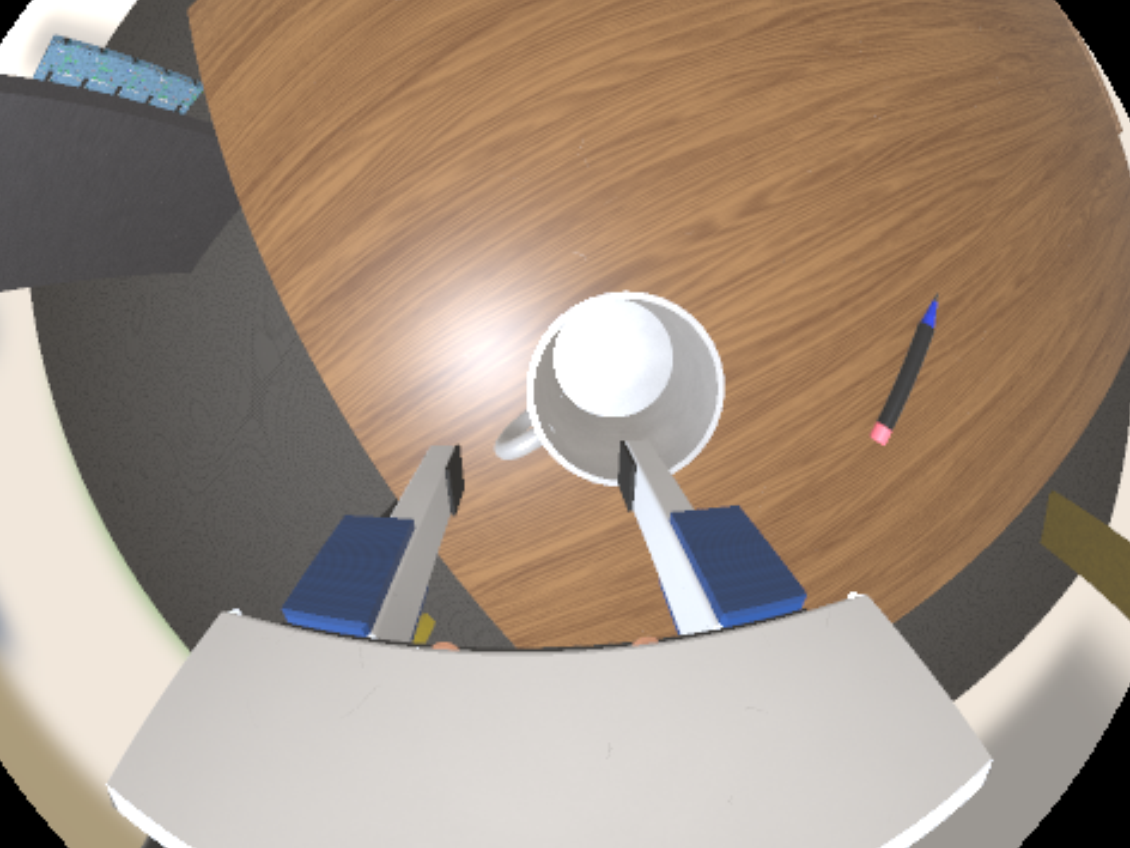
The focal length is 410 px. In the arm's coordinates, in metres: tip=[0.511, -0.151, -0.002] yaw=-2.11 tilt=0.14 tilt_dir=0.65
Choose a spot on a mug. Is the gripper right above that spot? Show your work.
Mug: pixel (618, 386)
Where the gripper would land: (548, 437)
Gap right in the picture ≈ 0.039 m
Gap up in the picture ≈ 0.006 m
Picture right, in the arm's axes = (cos(yaw), sin(yaw)) = (cos(-2.11), sin(-2.11)) = (-0.513, -0.858)
Picture up, in the arm's axes = (-sin(yaw), cos(yaw)) = (0.858, -0.513)
Move = gap right * picture right + gap up * picture up = 0.039 * (-0.513, -0.858) + 0.006 * (0.858, -0.513) = (-0.015, -0.037) m
Target = tip + move = (0.511, -0.151) + (-0.015, -0.037) = (0.496, -0.188) m
Length of the move = sqrt((-0.015)^2 + (-0.037)^2) = 0.040 m
Lined up (within 0.02 m)? 0.040 >= 0.02, so no
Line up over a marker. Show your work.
Marker: pixel (906, 377)
Where the gripper would land: (548, 437)
Gap right in the picture ≈ 0.275 m
Gap up in the picture ≈ 0.019 m
Picture right, in the arm's axes = (cos(yaw), sin(yaw)) = (cos(-2.11), sin(-2.11)) = (-0.513, -0.858)
Picture up, in the arm's axes = (-sin(yaw), cos(yaw)) = (0.858, -0.513)
Move = gap right * picture right + gap up * picture up = 0.275 * (-0.513, -0.858) + 0.019 * (0.858, -0.513) = (-0.125, -0.246) m
Target = tip + move = (0.511, -0.151) + (-0.125, -0.246) = (0.386, -0.397) m
Length of the move = sqrt((-0.125)^2 + (-0.246)^2) = 0.276 m
Lined up before moving (within 0.02 m)? 0.276 >= 0.02, so no
